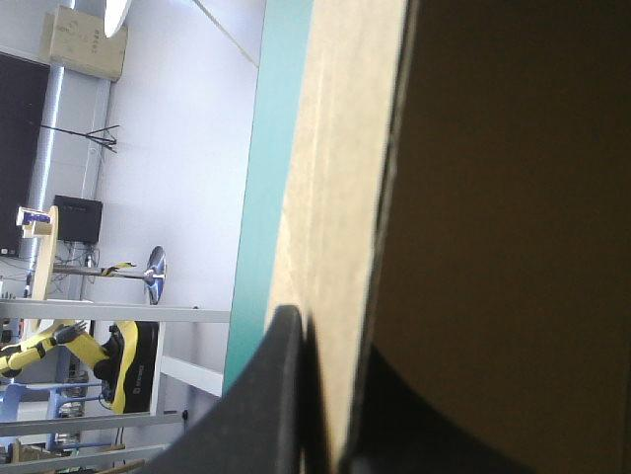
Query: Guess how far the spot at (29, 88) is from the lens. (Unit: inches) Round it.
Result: ~161 inches
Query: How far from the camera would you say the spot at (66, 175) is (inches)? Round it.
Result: ~164 inches
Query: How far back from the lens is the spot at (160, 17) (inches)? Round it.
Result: ~130 inches
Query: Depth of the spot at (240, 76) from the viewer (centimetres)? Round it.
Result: ~230 centimetres
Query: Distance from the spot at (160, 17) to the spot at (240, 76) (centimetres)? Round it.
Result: ~140 centimetres
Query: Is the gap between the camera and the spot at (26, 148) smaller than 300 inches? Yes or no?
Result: Yes
